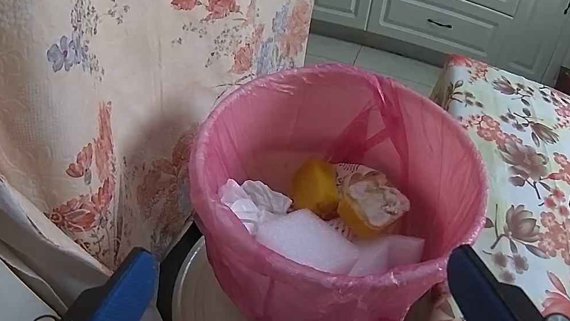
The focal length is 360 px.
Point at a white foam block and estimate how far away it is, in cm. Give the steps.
Position in the image: (298, 236)
Endpoints: (269, 218), (353, 264)
Apparent size = sqrt((353 - 269)**2 + (264 - 218)**2) = 96 px
True size ~ 8.0 cm
Depth = focal length * true size / apparent size = 360 * 8.0 / 96 = 30.0 cm
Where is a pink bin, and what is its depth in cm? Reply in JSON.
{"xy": [333, 111], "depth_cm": 37.4}
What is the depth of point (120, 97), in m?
0.266
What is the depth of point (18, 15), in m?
0.124
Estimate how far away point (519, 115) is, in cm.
46.5
